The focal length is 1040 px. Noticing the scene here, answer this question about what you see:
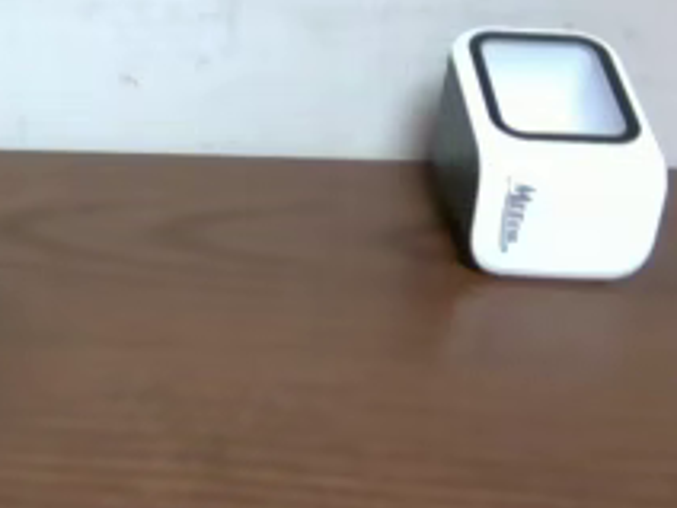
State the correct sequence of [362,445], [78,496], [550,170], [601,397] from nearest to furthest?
1. [78,496]
2. [362,445]
3. [601,397]
4. [550,170]

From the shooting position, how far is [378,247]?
0.523 metres

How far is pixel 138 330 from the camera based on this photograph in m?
0.429

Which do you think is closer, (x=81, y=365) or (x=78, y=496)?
(x=78, y=496)

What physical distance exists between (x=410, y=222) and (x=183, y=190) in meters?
0.117

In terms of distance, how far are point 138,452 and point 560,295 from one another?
9.01 inches

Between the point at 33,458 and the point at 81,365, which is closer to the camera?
the point at 33,458

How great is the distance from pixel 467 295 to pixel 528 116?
0.295 ft

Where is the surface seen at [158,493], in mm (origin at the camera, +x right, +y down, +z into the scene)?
(-61, 81, 345)

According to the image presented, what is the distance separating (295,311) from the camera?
1.514 feet

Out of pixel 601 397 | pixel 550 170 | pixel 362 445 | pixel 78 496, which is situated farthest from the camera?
pixel 550 170

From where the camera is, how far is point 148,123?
23.28 inches

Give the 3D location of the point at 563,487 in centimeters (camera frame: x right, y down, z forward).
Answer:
(7.7, 8.3, 38.8)

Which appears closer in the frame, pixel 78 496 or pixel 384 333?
pixel 78 496

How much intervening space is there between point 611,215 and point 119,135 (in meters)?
0.263

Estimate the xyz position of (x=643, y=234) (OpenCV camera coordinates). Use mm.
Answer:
(133, -7, 514)

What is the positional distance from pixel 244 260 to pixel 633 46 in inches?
10.50

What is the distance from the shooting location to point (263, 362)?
1.388ft

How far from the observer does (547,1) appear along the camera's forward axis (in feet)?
1.990

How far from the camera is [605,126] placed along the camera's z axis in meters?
0.518

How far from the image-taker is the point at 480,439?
0.403 meters

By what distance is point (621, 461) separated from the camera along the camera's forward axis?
40.7cm

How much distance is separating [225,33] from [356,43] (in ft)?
0.237
